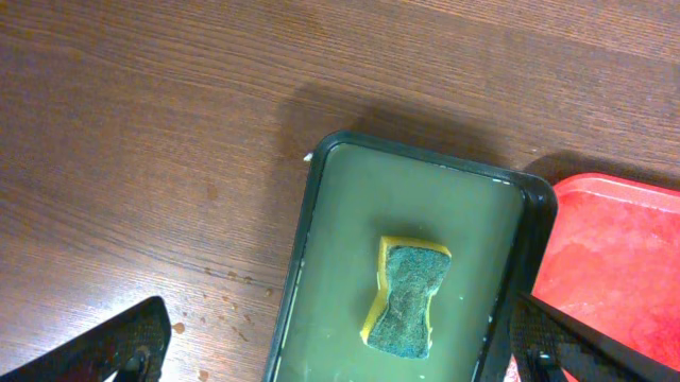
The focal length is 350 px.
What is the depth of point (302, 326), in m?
0.305
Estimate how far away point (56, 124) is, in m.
0.304
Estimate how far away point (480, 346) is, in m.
0.302
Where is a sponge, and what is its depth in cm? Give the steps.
Position in the image: (409, 295)
Opposite edges: (393, 354), (418, 239)
Apparent size = √((418 − 393)² + (354 − 239)²) = 118 px
Real size ≈ 9.6 cm
Distance = focal length × real size / apparent size = 350 × 9.6 / 118 = 28.5 cm
